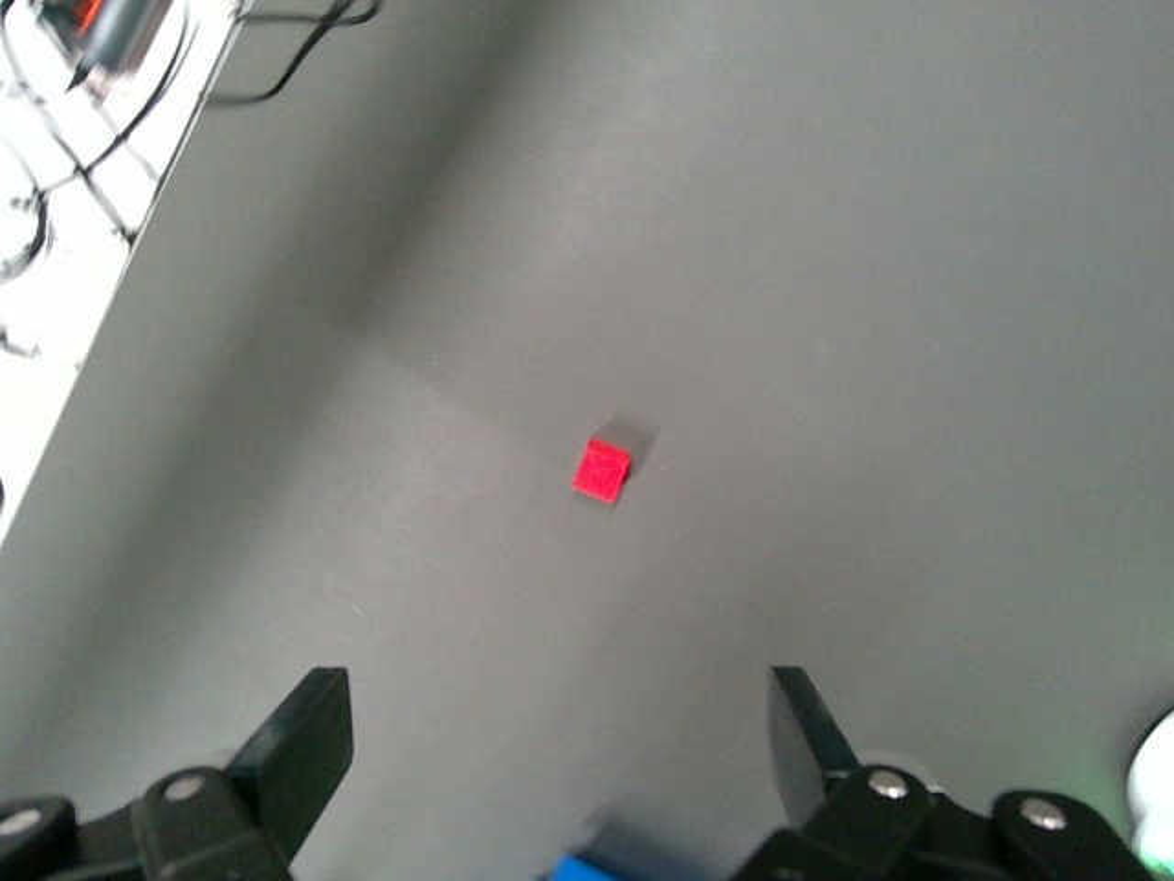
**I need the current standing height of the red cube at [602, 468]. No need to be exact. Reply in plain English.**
I'd say 0.04 m.

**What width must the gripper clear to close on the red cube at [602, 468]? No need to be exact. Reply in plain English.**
My estimate is 0.03 m.

